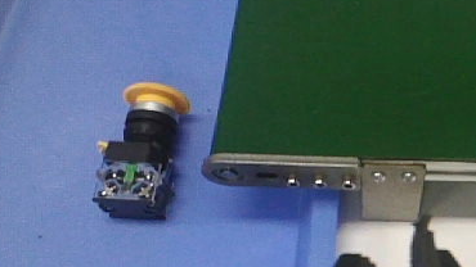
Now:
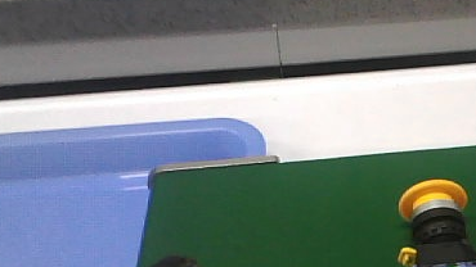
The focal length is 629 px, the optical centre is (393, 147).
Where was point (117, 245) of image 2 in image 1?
[208, 19]
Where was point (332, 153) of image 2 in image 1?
out of view
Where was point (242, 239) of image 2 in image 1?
[331, 23]
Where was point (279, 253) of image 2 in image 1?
[366, 41]
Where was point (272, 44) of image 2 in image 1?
out of view
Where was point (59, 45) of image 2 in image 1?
out of view
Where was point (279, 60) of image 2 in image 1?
out of view
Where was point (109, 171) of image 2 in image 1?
out of view
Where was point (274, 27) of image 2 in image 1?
out of view
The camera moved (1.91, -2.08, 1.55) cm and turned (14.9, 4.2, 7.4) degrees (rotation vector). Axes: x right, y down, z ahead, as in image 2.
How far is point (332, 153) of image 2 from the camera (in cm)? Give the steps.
In image 1: out of view, so can't triangulate
Depth by eye ≈ 50.0 cm
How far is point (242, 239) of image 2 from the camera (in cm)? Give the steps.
In image 1: (331, 23)
Lens distortion: small
With the camera's turn undone = (331, 23) rotated by (-14.9, -4.2, -7.4) degrees = (280, 199)
Shift in y = 199 - 239 = -40 px
Pixels from centre = 199 - 147 = 52 px
Depth = (focal length * move down - pixels from centre * move ahead) / shift = (629 * (-2.08) - 52 * 1.55) / (-40) = (-1308.32 - 80.6) / (-40) = -1388.92 / (-40) = 34.7 cm
